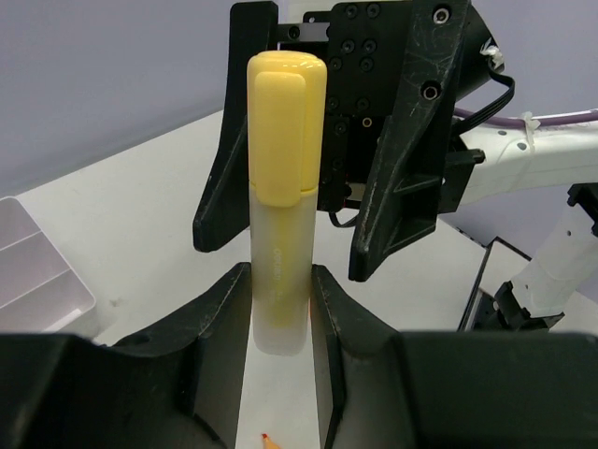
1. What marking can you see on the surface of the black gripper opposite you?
It is dotted with small round screws and screw holes.
2. How far does the camera sit from the yellow marker @ (285, 140)? I need it in cm. Round it.
11 centimetres
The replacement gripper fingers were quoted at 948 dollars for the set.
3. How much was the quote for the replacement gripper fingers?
948 dollars
4. Compute the depth of point (437, 281) in camera coordinates. I need it in cm. Round it.
72 centimetres
5. What is the true 3D distance from point (136, 220) to the yellow marker @ (285, 140)? I need it in cm. Round it.
57 centimetres
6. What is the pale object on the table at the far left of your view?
A tray with compartments
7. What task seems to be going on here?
An object is being held between two robot grippers, apparently being handed from one to the other.
